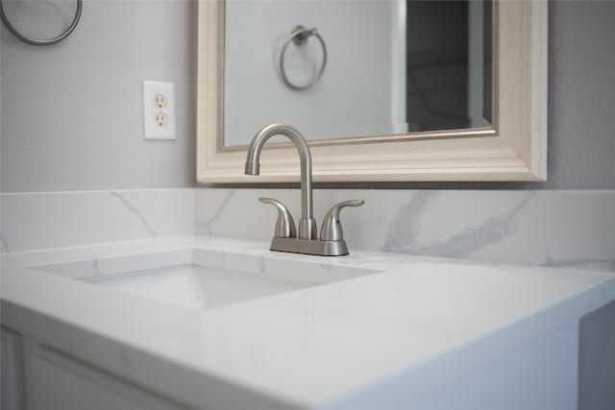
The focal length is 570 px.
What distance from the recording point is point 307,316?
0.54 metres

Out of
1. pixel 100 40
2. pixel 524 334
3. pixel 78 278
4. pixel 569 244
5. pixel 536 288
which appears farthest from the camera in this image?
pixel 100 40

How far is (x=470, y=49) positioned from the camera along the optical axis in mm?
1094

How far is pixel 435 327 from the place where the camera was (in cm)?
49

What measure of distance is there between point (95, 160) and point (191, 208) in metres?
0.25

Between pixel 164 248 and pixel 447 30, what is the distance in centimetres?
77

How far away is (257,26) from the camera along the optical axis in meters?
1.21

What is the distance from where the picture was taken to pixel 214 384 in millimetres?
386

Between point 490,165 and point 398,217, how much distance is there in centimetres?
18

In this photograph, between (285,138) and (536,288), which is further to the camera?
(285,138)

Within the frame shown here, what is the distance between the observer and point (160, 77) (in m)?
1.25

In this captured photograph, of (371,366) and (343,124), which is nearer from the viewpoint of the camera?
(371,366)

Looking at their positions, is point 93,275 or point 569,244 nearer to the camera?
point 569,244

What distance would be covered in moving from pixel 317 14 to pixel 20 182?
0.64 meters

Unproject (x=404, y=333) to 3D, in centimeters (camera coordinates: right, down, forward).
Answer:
(8, 11, 48)

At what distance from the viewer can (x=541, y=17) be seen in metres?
0.78

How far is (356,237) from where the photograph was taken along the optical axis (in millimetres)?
1004

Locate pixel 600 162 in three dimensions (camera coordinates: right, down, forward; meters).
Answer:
(0.39, -0.06, 0.75)

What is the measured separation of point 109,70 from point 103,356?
0.81 metres

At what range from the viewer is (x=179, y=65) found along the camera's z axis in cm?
129

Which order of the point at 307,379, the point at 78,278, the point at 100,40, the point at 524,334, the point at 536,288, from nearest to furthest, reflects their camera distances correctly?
1. the point at 307,379
2. the point at 524,334
3. the point at 536,288
4. the point at 78,278
5. the point at 100,40

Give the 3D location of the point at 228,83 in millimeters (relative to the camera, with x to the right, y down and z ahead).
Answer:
(-173, -266, 1239)

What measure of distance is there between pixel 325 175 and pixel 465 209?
27cm
